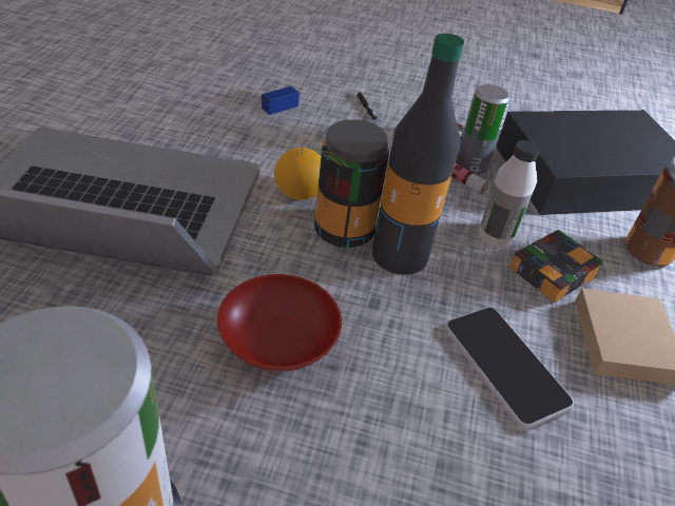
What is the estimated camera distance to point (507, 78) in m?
1.26

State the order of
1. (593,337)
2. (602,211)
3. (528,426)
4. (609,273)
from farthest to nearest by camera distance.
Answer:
(602,211)
(609,273)
(593,337)
(528,426)

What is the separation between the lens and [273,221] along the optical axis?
871mm

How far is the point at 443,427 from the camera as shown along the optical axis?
659 mm

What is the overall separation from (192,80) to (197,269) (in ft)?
1.64

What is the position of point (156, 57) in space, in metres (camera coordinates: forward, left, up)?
(1.179, 0.337, 0.364)

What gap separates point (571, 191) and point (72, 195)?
0.70 m

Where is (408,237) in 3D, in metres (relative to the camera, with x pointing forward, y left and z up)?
(0.776, -0.087, 0.019)

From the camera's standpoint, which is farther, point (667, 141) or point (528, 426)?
point (667, 141)

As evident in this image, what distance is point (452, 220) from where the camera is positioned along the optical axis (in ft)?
2.99

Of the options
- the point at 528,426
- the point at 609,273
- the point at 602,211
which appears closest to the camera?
the point at 528,426

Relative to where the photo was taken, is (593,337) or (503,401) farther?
(593,337)

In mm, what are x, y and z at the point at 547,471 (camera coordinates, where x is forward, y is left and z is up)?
(634, -211, -219)

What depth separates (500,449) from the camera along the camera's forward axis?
2.123ft

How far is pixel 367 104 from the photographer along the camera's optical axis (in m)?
1.11

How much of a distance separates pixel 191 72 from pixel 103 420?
104.5 centimetres

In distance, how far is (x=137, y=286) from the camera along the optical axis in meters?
0.76

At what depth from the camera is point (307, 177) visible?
0.86m

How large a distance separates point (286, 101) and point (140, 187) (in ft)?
1.05

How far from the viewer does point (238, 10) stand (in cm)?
137.1

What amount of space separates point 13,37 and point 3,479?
1.21m

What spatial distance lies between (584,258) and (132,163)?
642 millimetres
